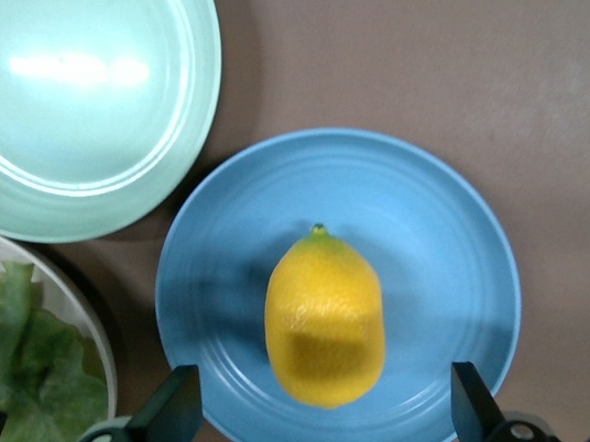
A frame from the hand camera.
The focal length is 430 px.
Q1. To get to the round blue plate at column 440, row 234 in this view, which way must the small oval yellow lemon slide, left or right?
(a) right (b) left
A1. (a)

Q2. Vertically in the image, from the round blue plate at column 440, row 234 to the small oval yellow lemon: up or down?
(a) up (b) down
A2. (b)

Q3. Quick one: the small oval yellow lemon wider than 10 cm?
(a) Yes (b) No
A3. (b)

